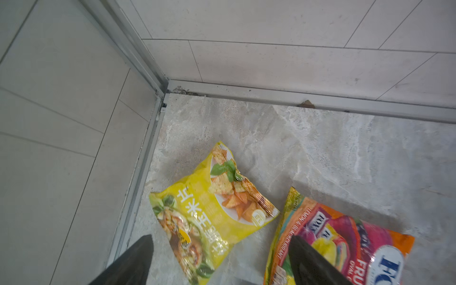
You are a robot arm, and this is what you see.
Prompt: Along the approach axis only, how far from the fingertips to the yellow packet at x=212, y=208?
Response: 0.079 metres.

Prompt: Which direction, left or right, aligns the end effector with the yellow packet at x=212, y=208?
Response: Left.

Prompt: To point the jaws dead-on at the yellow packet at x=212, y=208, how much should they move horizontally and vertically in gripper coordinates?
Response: 0.011 metres left and 0.058 metres down.

